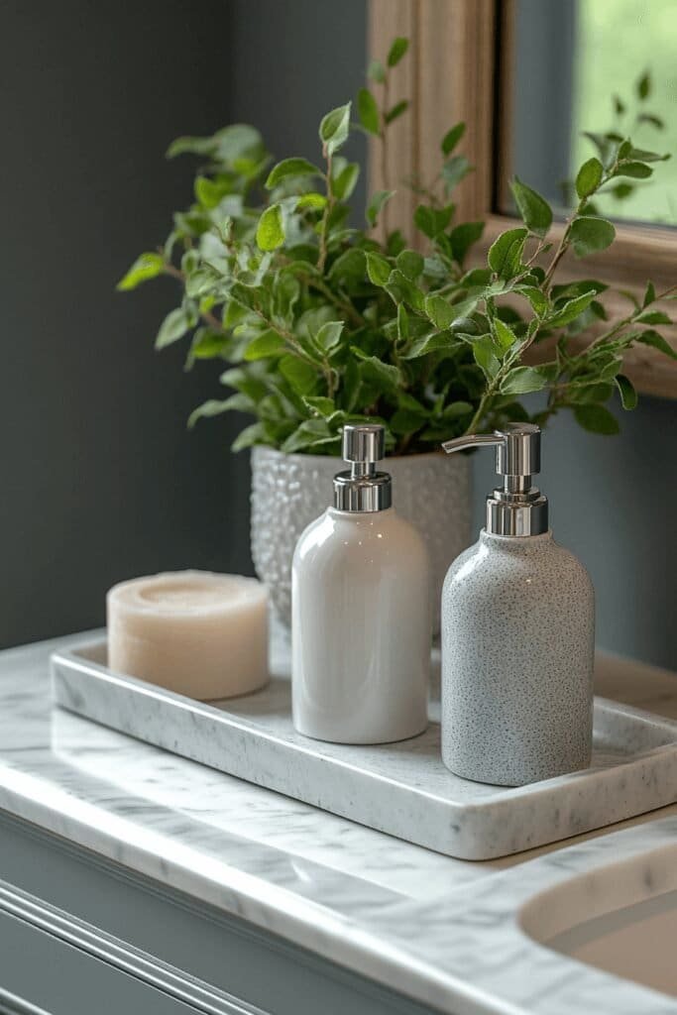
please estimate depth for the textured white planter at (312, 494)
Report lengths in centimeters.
About 143.3 cm.
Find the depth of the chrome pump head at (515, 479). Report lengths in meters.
Somewhere near 1.237 m.
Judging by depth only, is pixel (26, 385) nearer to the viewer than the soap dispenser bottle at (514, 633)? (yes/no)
No.
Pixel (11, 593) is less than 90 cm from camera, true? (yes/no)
No.
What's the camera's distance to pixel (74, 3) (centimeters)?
It's roughly 162.9 cm from the lens.
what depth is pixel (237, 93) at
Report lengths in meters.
Roughly 1.725 m from the viewpoint.
